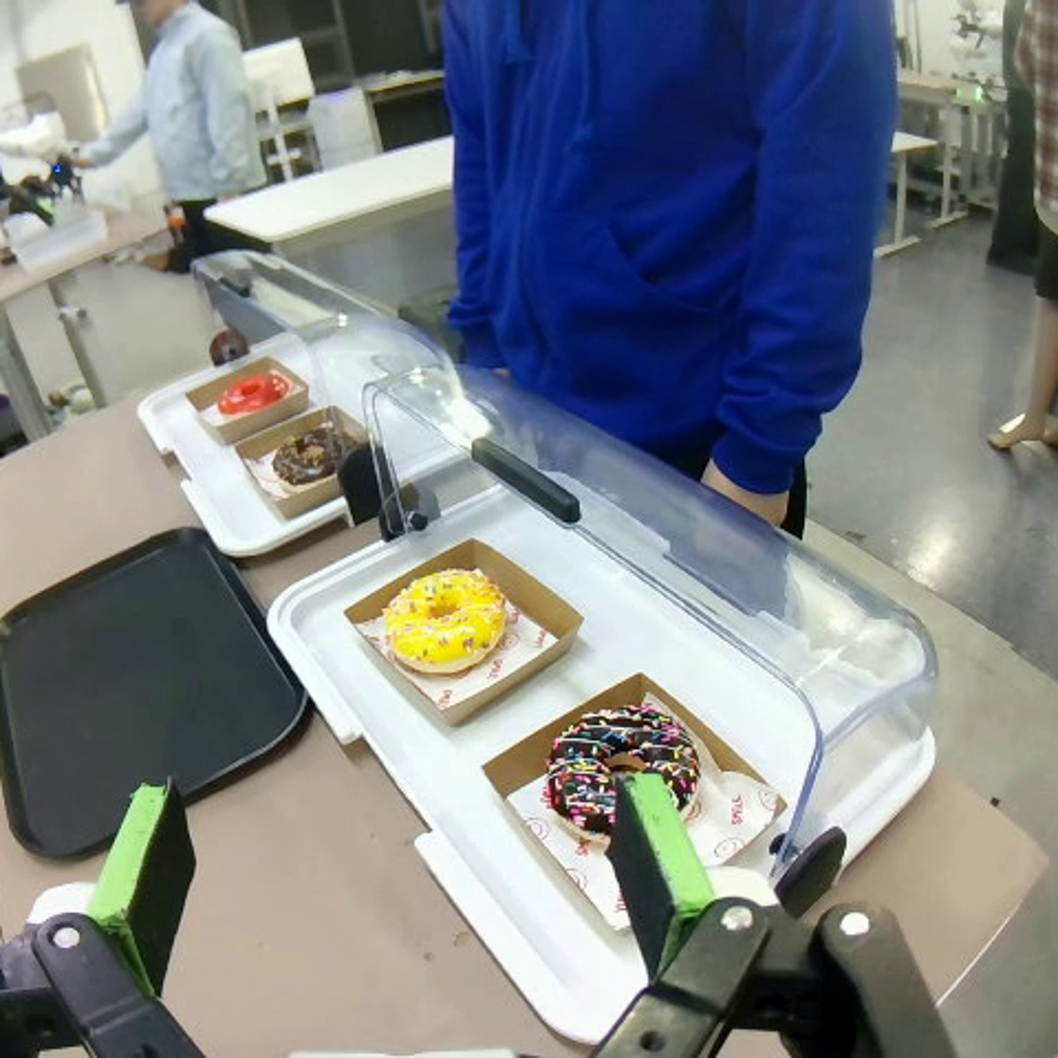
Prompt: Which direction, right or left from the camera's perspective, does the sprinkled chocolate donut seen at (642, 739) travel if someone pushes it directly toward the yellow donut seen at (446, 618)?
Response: left

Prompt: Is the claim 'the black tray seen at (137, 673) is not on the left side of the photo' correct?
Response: no

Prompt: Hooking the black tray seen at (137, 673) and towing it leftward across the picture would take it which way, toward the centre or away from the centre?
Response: away from the centre

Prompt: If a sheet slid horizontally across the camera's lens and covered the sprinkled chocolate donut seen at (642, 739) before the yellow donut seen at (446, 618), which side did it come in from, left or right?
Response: right

